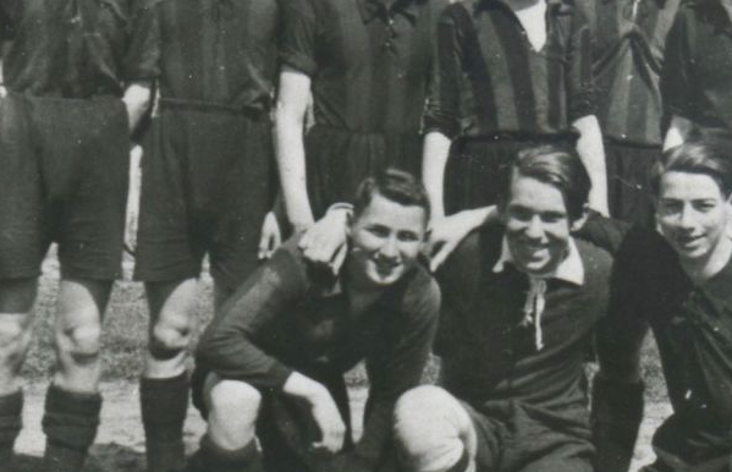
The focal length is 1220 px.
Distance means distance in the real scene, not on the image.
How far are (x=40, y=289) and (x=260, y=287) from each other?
23.6 ft

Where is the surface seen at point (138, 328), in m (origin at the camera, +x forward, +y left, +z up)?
(8.57, 1.55, -0.63)

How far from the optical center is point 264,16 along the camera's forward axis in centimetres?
450

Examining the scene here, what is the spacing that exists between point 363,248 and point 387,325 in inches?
11.6

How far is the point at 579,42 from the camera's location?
445cm

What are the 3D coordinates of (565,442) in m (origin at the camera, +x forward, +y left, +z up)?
(4.11, -0.67, -0.69)

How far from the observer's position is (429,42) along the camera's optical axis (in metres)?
4.49

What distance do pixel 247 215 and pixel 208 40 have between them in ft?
2.12

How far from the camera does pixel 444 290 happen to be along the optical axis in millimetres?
4204

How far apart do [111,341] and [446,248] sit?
4415 millimetres

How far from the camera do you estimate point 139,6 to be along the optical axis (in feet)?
14.6

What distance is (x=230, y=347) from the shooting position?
3.79 meters

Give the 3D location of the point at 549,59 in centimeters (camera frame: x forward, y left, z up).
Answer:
(437, -66, 64)

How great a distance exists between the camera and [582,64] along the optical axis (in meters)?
4.45

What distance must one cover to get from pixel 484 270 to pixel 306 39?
1073 mm

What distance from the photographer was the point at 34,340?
26.0 ft

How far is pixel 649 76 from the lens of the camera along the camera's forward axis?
184 inches

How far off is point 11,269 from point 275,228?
923 millimetres
